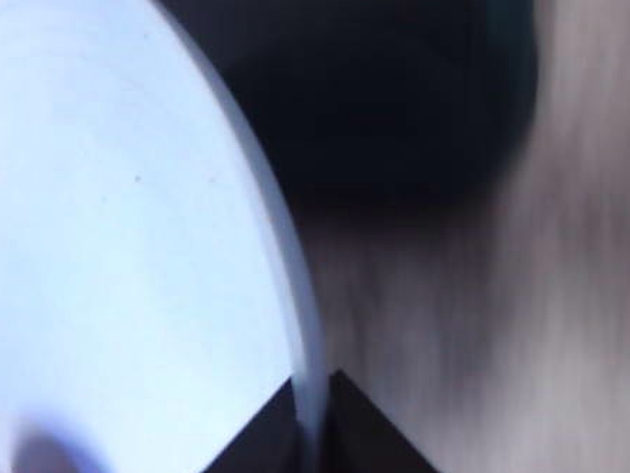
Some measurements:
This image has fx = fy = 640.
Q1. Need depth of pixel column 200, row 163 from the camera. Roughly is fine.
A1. Pixel column 200, row 163 sits about 13 cm away.

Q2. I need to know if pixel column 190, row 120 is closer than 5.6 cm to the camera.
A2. no

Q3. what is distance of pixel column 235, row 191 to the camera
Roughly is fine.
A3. About 12 cm.

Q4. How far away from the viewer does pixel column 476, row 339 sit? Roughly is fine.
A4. 16 cm from the camera.

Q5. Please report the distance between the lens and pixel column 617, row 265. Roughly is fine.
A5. Around 14 cm.

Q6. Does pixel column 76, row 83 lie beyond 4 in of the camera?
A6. yes

